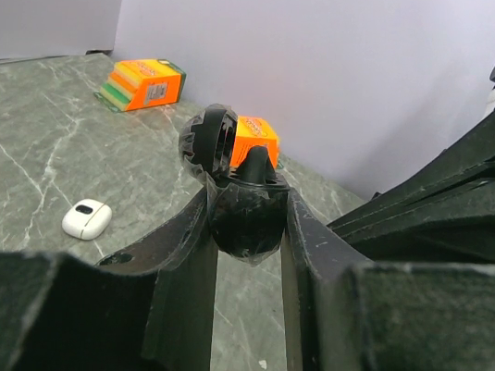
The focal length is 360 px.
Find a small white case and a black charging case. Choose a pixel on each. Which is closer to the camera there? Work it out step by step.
Small white case: pixel (88, 219), depth ~ 41.1 cm
Black charging case: pixel (244, 204), depth ~ 10.0 cm
Depths: 10.0 < 41.1
Closer to the camera: black charging case
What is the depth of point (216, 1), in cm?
75.0
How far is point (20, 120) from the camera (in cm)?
54.2
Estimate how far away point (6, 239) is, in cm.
37.9
